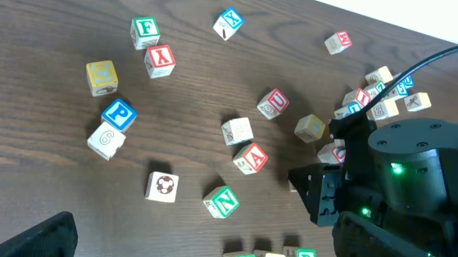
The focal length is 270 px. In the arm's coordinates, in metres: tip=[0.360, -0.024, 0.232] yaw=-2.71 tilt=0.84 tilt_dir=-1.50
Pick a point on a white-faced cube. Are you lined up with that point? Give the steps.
White-faced cube: pixel (106, 138)
Where the gripper would land, going straight down: (124, 222)
Gap right in the image ~ -0.031 m
Gap up in the image ~ 0.087 m
Image right, in the arm's axes = (cos(yaw), sin(yaw)) = (cos(-2.71), sin(-2.71)) = (-0.908, -0.418)
Image up, in the arm's axes = (-sin(yaw), cos(yaw)) = (0.418, -0.908)
Move = gap right * image right + gap up * image up = -0.031 * (-0.908, -0.418) + 0.087 * (0.418, -0.908) = (0.065, -0.066) m
New position = tip + move = (0.360, -0.024) + (0.065, -0.066) = (0.425, -0.090) m
Distance to move = sqrt(0.065**2 + (-0.066)**2) = 0.093 m
Lined up (within 0.02 m)? 0.093 >= 0.02, so no
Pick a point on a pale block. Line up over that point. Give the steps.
Pale block: pixel (160, 60)
Where the gripper would land, going straight down: (124, 222)
Gap right in the image ~ 0.020 m
Gap up in the image ~ 0.200 m
Image right, in the arm's axes = (cos(yaw), sin(yaw)) = (cos(-2.71), sin(-2.71)) = (-0.908, -0.418)
Image up, in the arm's axes = (-sin(yaw), cos(yaw)) = (0.418, -0.908)
Move = gap right * image right + gap up * image up = 0.020 * (-0.908, -0.418) + 0.200 * (0.418, -0.908) = (0.065, -0.190) m
New position = tip + move = (0.360, -0.024) + (0.065, -0.190) = (0.425, -0.214) m
Distance to move = sqrt(0.065**2 + (-0.190)**2) = 0.201 m
Already lined up (within 0.02 m)? 0.201 >= 0.02, so no
